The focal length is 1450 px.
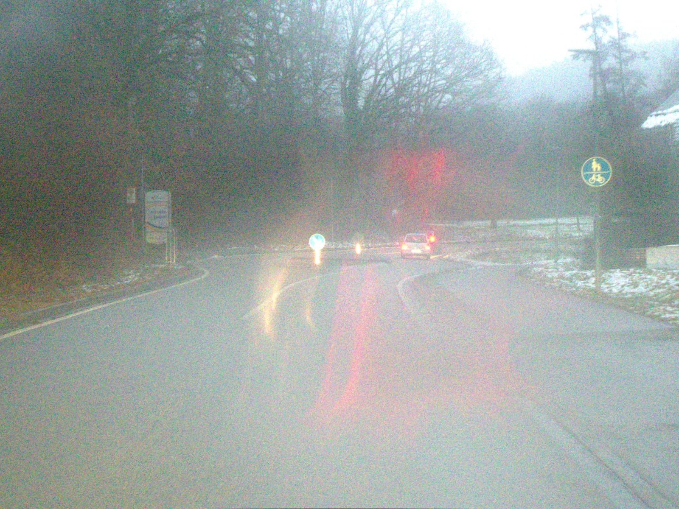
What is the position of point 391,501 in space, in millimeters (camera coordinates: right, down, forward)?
(295, 1388, 8225)

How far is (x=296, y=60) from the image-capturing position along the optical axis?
60.1m

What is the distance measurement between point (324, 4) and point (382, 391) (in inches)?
372

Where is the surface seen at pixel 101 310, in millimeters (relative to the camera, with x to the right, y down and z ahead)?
(-4339, 1017, 26476)

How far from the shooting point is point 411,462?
9.80m

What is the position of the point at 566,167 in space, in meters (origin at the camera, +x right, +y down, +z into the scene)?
(4.56, -1.75, 29.27)

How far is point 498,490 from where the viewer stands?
336 inches

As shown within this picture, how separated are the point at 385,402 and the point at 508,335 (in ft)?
25.9

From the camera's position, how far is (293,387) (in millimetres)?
13995

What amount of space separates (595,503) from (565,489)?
0.40 meters

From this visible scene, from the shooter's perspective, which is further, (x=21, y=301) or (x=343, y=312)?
(x=343, y=312)

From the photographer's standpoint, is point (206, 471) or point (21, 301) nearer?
point (206, 471)

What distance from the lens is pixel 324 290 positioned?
2157 inches

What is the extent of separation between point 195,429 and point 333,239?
144ft

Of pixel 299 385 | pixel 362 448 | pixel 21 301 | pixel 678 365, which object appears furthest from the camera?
pixel 21 301

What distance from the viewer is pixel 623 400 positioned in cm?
1295

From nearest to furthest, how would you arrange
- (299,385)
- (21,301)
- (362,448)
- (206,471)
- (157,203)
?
(206,471)
(362,448)
(299,385)
(21,301)
(157,203)

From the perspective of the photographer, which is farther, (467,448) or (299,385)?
(299,385)

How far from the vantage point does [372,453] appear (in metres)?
9.99

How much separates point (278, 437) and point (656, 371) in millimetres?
6099

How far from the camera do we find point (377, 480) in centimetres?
894

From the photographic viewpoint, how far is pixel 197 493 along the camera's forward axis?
834cm

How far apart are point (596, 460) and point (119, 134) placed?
33.4m
